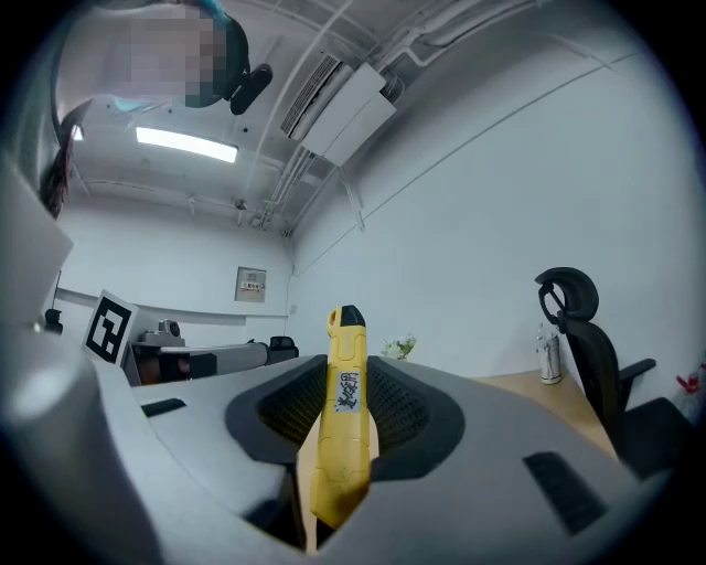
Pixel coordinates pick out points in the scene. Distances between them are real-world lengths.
Q1. distance between point (421, 296) and point (299, 187)?
A1. 239 centimeters

Q2. How far apart, point to point, are point (239, 324) and point (280, 355)?
A2. 91 centimeters

Q3. Point (349, 292) and point (280, 355): which of them is farther from the lens?
A3. point (280, 355)

Q4. Where along the depth axis is point (299, 187), counting from the camera?
A4. 236 centimeters

Q5. Which is the far one, point (387, 331) or point (239, 324)?
A5. point (239, 324)

Q6. Depth check: which is nearer the camera, point (421, 296) or point (270, 311)?
A6. point (421, 296)

